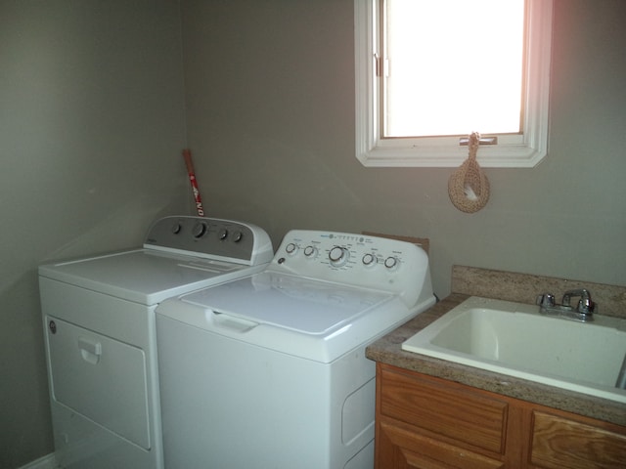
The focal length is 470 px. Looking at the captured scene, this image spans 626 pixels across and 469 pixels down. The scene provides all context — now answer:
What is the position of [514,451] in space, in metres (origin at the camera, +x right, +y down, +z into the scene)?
(0.44, 0.47, 1.02)

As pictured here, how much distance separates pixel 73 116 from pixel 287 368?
1.48 m

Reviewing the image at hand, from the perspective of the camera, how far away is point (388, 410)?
1.20 meters

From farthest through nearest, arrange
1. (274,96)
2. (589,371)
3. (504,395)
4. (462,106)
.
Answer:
1. (274,96)
2. (462,106)
3. (589,371)
4. (504,395)

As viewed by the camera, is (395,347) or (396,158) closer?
(395,347)

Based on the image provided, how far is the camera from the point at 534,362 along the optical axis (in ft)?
4.60

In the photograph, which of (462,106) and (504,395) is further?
(462,106)

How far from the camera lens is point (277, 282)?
164 cm

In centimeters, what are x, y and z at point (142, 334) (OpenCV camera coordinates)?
(-53, 31, 145)

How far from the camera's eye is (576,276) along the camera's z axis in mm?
1430

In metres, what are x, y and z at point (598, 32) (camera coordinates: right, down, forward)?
(0.80, -0.57, 1.32)

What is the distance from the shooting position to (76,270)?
1.75m

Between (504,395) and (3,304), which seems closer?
(504,395)

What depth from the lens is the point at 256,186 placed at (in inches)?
86.1

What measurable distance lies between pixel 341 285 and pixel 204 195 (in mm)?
1108

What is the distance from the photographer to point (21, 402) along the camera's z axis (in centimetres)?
189

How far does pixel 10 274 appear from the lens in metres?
1.81

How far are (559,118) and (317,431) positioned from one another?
44.4 inches

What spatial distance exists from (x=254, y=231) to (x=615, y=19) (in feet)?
4.42

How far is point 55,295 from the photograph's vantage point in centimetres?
175

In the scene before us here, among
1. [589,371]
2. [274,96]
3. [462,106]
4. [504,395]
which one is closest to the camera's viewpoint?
[504,395]

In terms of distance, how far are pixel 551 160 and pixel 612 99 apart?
0.22 metres

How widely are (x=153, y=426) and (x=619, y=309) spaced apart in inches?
57.1
